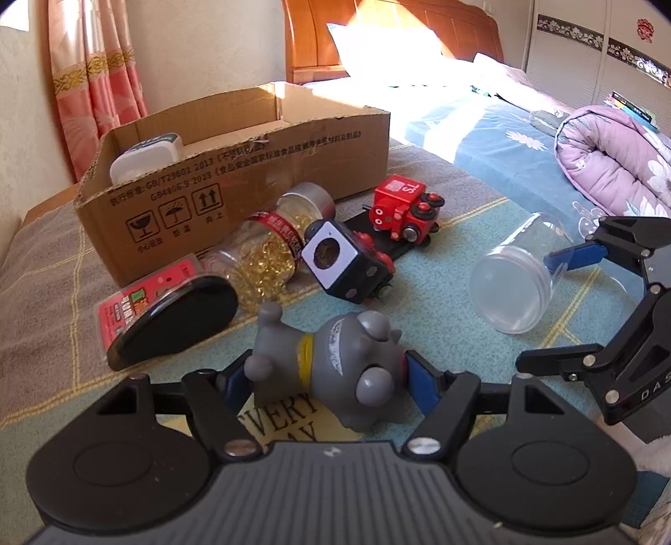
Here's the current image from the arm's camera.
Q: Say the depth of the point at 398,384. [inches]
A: 5.0 inches.
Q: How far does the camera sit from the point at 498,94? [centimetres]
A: 129.5 centimetres.
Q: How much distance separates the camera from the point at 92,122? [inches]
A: 21.4 inches.
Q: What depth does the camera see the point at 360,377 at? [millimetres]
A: 117 millimetres.
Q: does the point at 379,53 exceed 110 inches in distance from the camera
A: No.
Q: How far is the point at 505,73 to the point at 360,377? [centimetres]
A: 182.7 centimetres.
